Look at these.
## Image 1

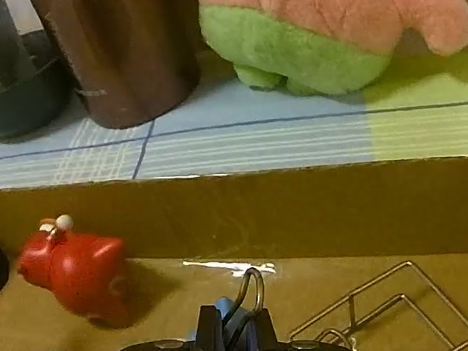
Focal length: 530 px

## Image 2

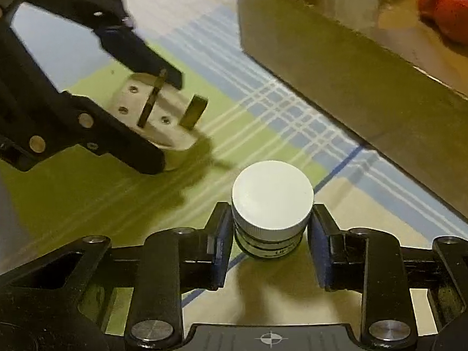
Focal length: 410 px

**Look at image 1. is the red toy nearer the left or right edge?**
left

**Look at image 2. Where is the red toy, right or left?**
right

